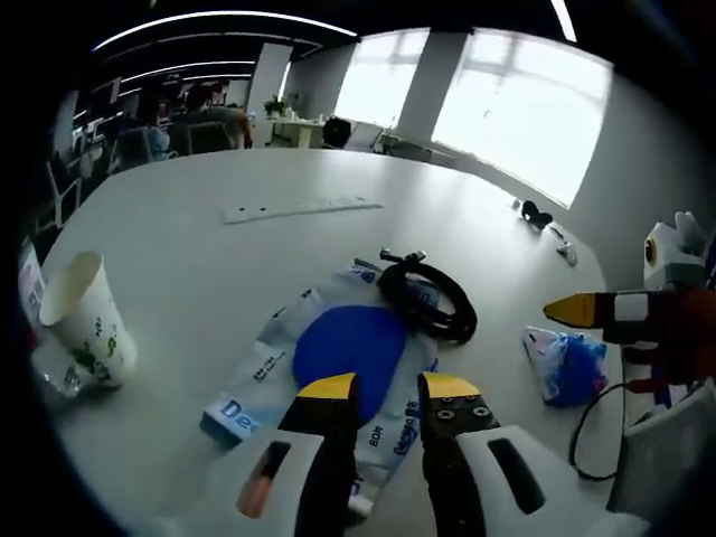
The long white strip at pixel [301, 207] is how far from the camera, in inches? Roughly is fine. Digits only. 14
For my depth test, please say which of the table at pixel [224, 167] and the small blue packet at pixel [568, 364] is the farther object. table
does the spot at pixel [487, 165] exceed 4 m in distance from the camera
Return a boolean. False
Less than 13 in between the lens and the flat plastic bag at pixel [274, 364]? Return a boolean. True
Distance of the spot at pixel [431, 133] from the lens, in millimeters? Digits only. 2475
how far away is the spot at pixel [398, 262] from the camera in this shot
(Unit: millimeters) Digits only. 264
